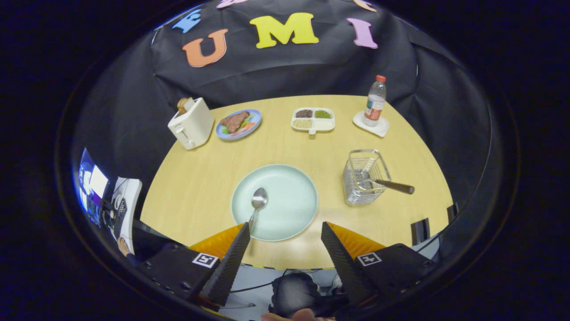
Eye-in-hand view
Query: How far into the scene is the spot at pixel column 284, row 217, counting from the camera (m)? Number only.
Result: 0.291
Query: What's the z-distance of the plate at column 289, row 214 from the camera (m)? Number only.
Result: 0.294
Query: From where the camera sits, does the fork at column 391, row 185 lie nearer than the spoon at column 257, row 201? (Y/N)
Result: Y.
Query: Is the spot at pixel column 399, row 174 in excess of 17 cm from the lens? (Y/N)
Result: Y.
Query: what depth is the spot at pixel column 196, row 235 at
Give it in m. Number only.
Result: 0.277
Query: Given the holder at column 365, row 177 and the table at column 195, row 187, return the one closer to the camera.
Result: holder
